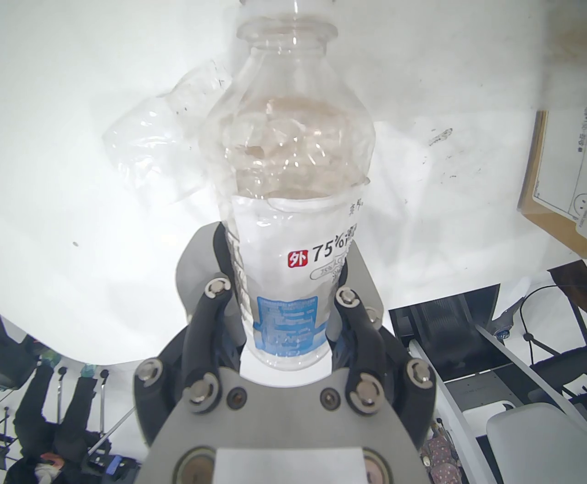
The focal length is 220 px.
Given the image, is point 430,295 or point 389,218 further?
point 430,295

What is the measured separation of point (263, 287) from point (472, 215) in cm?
14.9

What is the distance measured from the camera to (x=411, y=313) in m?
0.691

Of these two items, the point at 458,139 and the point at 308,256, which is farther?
the point at 458,139

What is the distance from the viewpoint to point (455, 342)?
675 mm

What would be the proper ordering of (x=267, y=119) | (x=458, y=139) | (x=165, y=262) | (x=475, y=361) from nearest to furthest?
(x=267, y=119), (x=458, y=139), (x=165, y=262), (x=475, y=361)

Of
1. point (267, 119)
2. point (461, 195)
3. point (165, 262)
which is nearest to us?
point (267, 119)

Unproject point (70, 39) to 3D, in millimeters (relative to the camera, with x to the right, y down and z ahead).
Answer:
(-94, -90, 82)

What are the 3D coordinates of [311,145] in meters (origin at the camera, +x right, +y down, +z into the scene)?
(0.008, -0.029, 0.063)

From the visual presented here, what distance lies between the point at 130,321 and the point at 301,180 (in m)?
0.228

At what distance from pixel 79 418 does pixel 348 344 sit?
2084 millimetres

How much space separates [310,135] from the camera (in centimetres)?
6.2

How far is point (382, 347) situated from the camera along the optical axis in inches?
2.78

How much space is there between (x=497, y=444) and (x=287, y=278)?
606 mm

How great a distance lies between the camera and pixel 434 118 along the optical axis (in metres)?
0.107

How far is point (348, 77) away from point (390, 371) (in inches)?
4.76

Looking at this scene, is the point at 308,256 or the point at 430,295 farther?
the point at 430,295

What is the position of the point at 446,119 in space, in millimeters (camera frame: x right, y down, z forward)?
(82, -64, 107)

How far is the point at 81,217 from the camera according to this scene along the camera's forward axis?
0.448ft

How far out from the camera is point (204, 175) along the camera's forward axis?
0.401 feet

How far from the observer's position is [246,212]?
72 mm

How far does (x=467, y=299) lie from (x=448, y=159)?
776 millimetres

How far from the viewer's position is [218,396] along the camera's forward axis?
0.188 feet
